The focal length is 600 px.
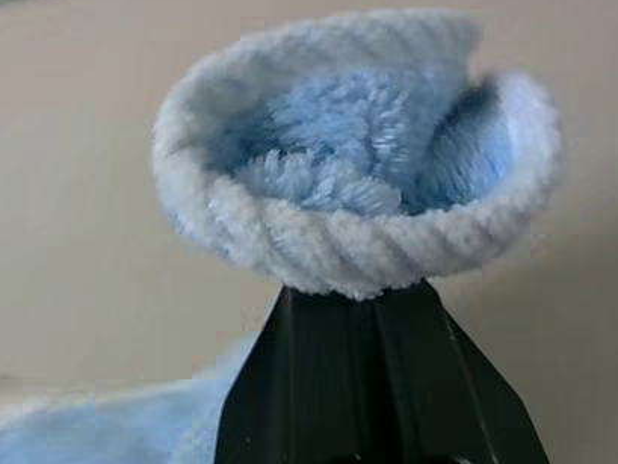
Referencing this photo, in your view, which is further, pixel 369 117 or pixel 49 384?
pixel 49 384

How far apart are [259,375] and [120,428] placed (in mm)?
148

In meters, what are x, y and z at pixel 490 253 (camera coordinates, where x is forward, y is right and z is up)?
(0.075, 0.022, -0.003)

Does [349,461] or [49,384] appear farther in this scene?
[49,384]

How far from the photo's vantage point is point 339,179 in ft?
0.271

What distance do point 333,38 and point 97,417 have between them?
169 mm

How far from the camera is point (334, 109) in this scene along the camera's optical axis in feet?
0.280

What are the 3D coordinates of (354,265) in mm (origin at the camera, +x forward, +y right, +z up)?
(70, 5, -4)

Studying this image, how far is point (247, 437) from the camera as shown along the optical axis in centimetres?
6.3

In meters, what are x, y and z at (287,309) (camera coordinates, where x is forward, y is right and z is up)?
(0.070, -0.003, -0.009)

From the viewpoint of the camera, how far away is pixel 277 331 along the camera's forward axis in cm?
6.9

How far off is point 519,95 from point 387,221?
0.097 feet

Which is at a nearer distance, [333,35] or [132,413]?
[333,35]

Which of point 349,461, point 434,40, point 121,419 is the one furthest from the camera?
point 121,419

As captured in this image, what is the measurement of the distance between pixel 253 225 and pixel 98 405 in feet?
0.541

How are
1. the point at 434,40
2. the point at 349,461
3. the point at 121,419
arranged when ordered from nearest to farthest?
the point at 349,461
the point at 434,40
the point at 121,419

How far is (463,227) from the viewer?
0.072 m

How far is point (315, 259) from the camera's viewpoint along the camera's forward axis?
70 millimetres

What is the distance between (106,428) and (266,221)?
0.514 feet

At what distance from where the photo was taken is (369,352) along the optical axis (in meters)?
0.070

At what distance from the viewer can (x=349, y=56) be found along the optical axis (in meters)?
0.082

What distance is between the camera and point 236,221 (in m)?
0.069
